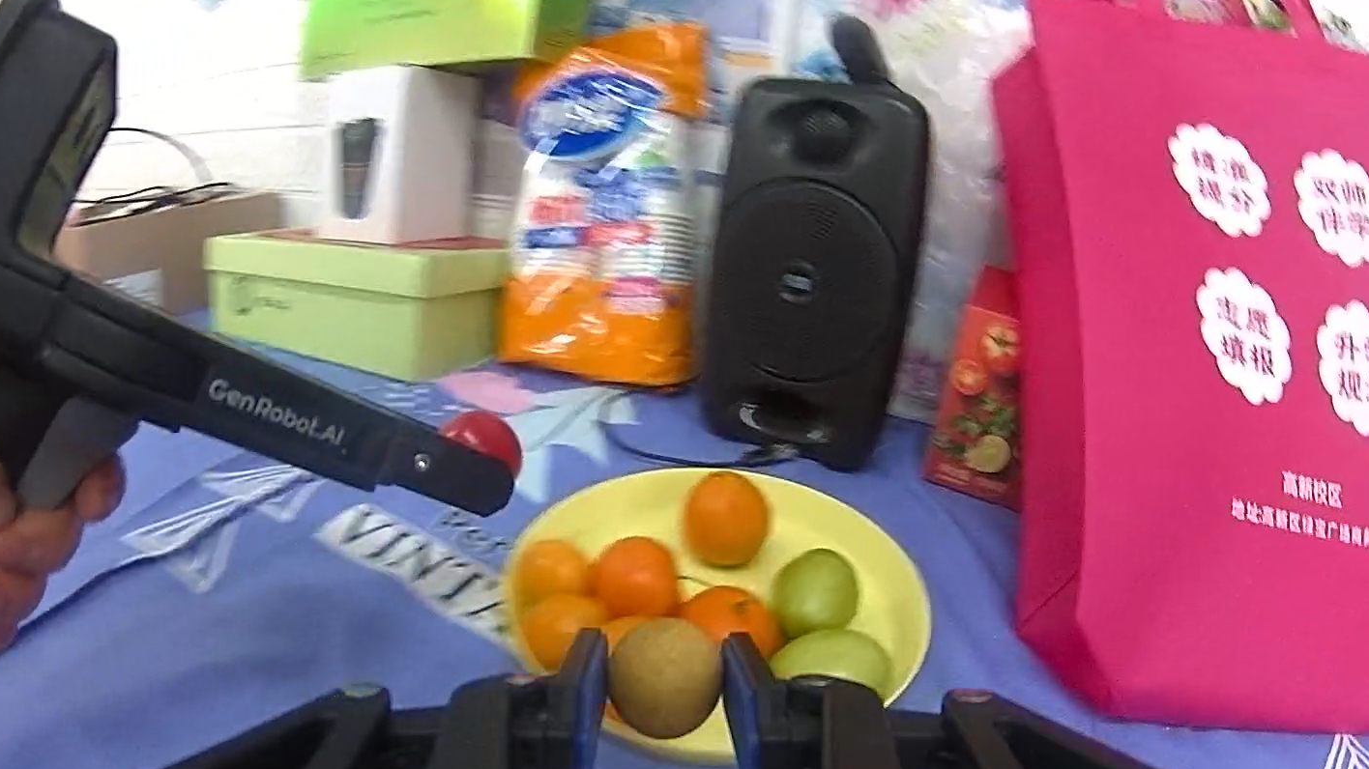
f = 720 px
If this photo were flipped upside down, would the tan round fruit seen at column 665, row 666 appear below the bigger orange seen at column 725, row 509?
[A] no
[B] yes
[A]
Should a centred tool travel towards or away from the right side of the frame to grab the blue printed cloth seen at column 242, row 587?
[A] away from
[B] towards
[A]
